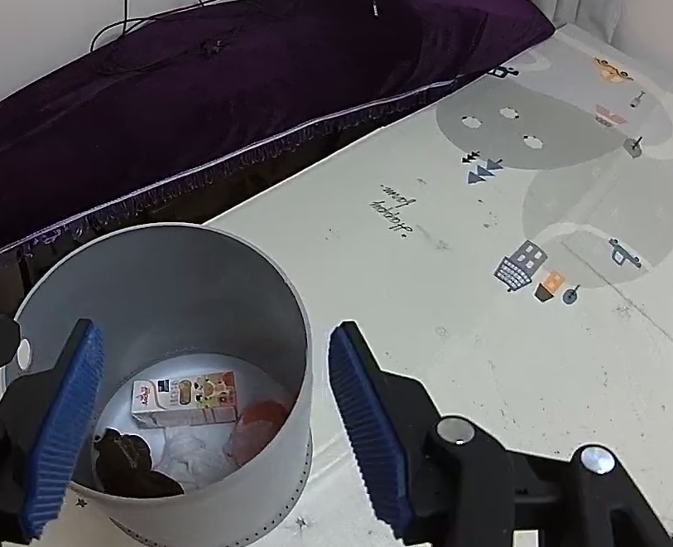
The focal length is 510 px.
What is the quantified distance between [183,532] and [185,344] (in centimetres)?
24.8

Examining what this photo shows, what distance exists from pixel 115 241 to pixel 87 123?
40.6 centimetres

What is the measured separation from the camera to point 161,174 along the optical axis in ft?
2.39

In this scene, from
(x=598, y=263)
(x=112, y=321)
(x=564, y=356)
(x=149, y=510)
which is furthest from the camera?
(x=598, y=263)

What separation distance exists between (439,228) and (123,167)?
0.48m

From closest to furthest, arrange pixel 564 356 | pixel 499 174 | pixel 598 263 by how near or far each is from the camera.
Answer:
pixel 564 356
pixel 598 263
pixel 499 174

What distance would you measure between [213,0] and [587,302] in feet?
2.77

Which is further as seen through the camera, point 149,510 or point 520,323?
point 520,323

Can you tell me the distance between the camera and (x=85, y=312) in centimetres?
39.8

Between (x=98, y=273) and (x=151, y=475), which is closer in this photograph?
(x=98, y=273)

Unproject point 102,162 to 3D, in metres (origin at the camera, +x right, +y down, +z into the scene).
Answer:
(-0.337, -0.159, 0.670)

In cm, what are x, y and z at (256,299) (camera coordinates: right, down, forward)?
(-6.8, 2.2, 43.0)

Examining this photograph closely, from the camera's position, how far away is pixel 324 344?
647 mm

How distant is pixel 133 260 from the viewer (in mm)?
400

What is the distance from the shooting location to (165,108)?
0.70 metres

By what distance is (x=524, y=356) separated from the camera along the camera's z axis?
0.65 m

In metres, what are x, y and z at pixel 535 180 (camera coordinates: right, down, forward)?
(0.361, -0.151, 0.849)

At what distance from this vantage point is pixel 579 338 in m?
0.67

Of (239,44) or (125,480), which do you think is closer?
(125,480)

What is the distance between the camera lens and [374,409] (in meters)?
0.10

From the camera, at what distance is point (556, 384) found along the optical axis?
62.6 cm

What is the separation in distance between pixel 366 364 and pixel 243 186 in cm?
75.9

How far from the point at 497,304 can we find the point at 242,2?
69.5 centimetres
